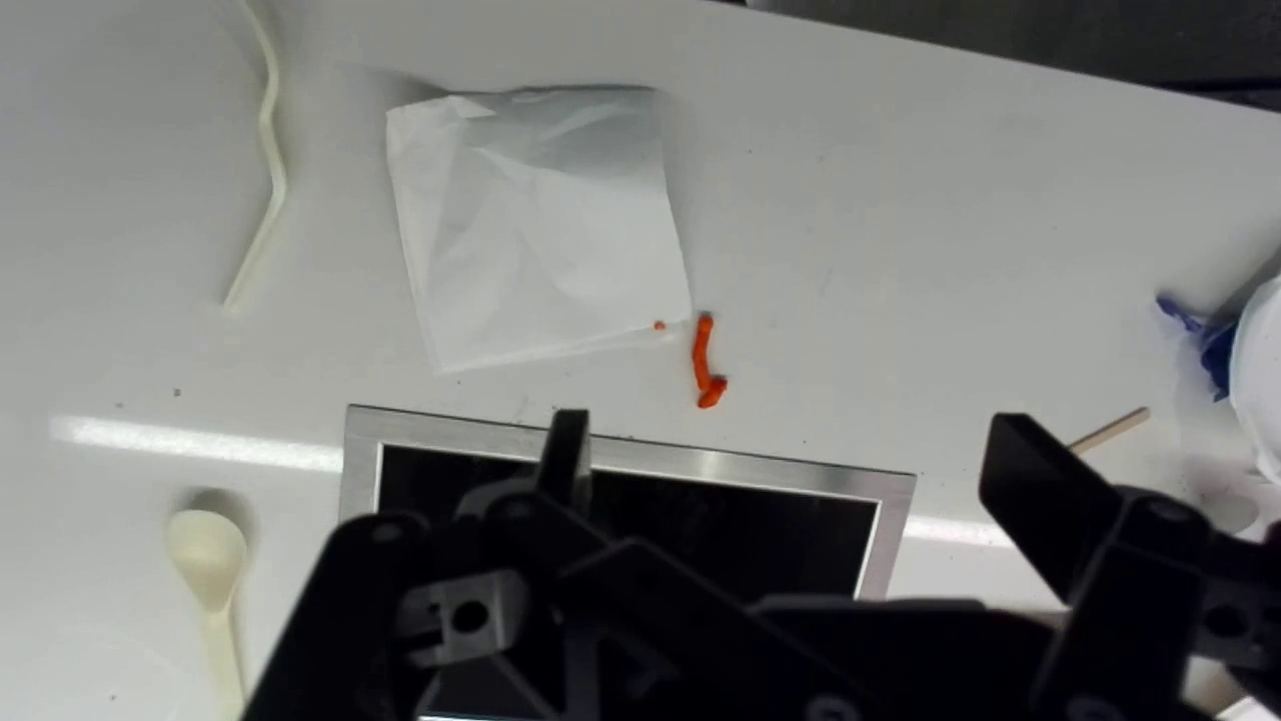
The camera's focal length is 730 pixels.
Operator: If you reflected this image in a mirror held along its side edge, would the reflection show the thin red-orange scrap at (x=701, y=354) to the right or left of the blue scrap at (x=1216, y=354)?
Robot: right
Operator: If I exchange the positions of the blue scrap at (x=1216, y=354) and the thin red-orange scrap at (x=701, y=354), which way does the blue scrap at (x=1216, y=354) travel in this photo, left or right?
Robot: left
